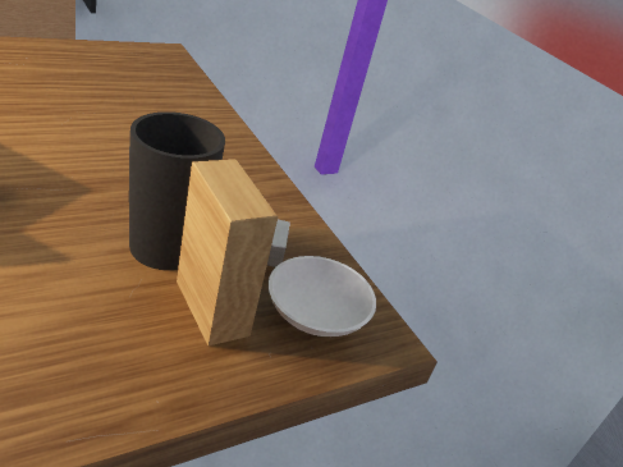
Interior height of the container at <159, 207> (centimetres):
10 cm
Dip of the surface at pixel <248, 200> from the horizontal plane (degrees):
0°
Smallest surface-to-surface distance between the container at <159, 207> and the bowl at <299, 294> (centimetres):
7 cm
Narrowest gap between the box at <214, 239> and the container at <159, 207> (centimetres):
1 cm
